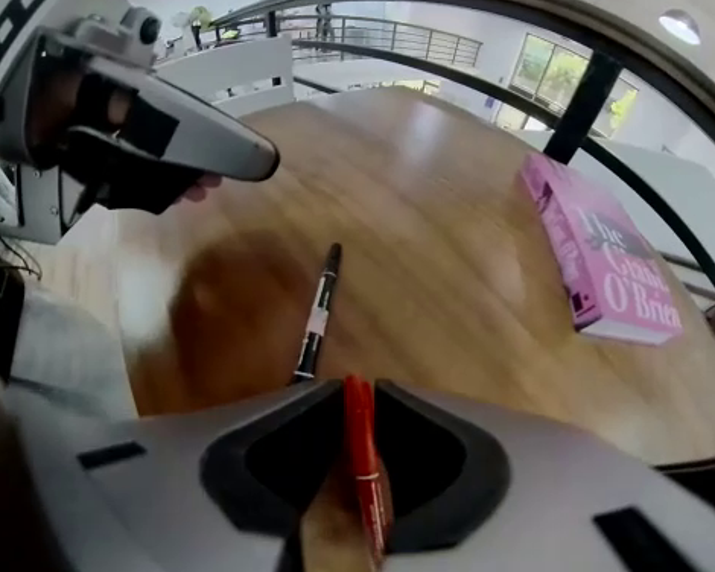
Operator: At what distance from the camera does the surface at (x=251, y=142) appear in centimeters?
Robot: Approx. 9.2cm
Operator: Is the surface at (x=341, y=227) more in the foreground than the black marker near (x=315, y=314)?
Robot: No
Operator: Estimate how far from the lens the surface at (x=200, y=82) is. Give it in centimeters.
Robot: Approx. 33.1cm
